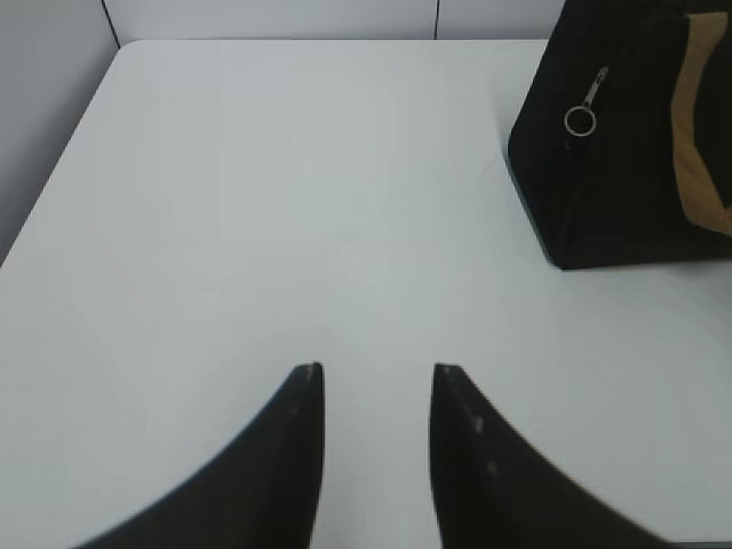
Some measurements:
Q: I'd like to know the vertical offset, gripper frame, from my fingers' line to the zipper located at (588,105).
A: up by 1.3 in
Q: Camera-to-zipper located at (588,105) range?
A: 15.1 in
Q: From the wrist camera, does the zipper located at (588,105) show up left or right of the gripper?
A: right
